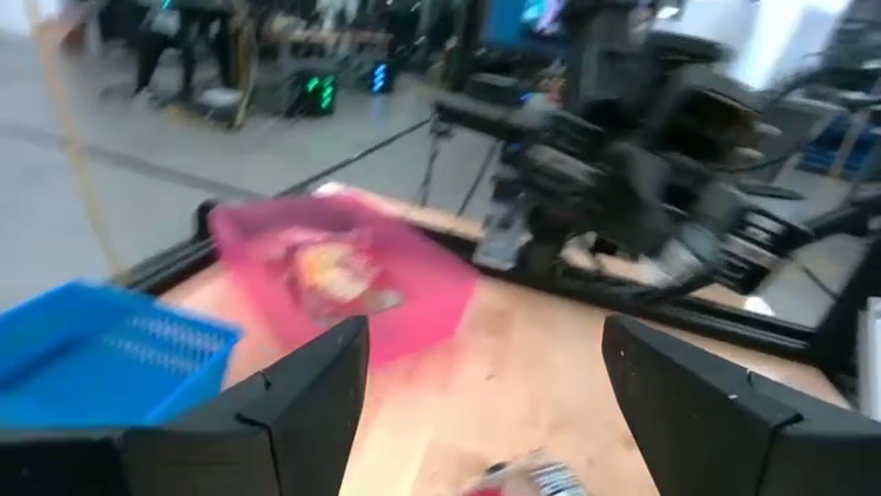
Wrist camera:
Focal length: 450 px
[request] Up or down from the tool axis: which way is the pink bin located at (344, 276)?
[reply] Down.
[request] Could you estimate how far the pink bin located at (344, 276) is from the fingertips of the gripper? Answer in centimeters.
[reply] 37.8 centimeters.
